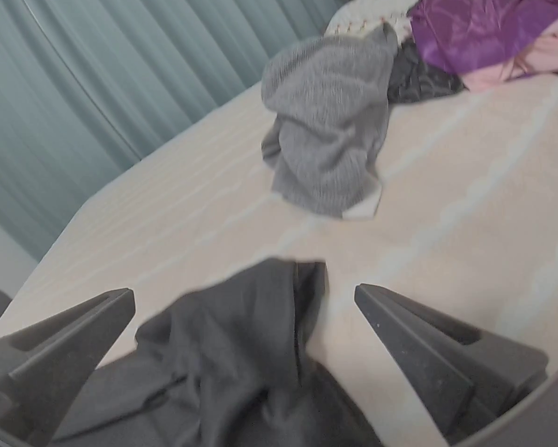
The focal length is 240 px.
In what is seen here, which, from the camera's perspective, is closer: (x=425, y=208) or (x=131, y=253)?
(x=425, y=208)

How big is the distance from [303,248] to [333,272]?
3.6cm

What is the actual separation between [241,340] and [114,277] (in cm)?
29.9

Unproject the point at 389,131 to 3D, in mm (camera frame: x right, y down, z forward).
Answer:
(129, -98, 254)

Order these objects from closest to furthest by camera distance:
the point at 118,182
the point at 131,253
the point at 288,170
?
1. the point at 288,170
2. the point at 131,253
3. the point at 118,182

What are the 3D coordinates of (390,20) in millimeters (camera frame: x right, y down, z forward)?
(341, -539, 509)

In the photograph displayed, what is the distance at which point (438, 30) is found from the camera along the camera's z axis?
20.7 centimetres

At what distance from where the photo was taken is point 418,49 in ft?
0.798

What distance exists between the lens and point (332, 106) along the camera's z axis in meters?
0.201

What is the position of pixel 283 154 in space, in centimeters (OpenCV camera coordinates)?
(0.5, -6.2, 21.5)

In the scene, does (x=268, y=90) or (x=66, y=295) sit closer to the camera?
(x=268, y=90)

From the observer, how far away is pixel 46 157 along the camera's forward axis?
111.7 centimetres

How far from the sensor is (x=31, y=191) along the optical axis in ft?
4.027

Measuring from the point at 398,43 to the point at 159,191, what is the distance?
1.764ft

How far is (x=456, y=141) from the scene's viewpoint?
0.193 meters

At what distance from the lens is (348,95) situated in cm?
21.5

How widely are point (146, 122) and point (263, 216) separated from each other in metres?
1.302

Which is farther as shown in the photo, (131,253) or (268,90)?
(131,253)

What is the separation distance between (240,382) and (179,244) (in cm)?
21.8

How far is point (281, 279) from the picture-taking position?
0.453 feet

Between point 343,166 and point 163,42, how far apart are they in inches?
52.23

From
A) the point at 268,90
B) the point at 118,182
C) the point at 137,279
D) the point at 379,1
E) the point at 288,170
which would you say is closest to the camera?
the point at 288,170

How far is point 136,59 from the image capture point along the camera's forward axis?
0.951 meters
